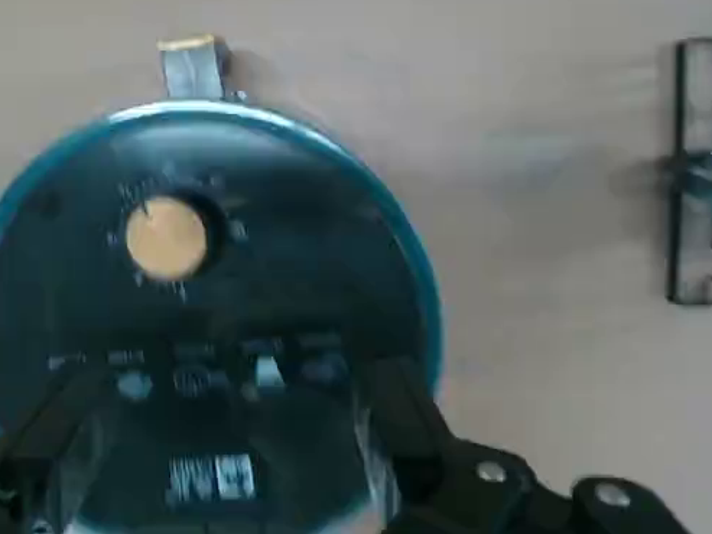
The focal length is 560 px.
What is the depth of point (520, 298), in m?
0.495
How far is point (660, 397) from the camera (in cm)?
50.2
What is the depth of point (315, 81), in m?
0.477
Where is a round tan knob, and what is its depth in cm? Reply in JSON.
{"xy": [166, 233], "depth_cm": 21.0}
